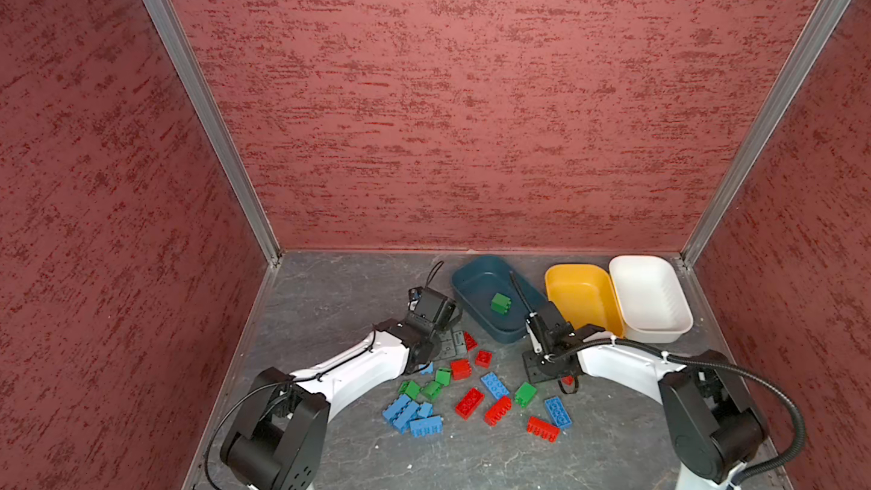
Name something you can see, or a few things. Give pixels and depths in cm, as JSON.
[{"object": "blue long brick", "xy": [420, 427], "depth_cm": 89.0}]
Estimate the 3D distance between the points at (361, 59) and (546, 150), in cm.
44.1
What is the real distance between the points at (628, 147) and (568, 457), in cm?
70.1
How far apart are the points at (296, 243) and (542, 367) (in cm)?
82.2
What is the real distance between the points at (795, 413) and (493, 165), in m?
0.780
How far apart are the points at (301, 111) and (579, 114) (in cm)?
60.3
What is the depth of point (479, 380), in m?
0.979
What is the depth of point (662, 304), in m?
1.118
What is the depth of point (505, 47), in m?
0.833
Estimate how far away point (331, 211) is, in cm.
116.9
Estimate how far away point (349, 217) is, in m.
1.185
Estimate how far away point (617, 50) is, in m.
0.842
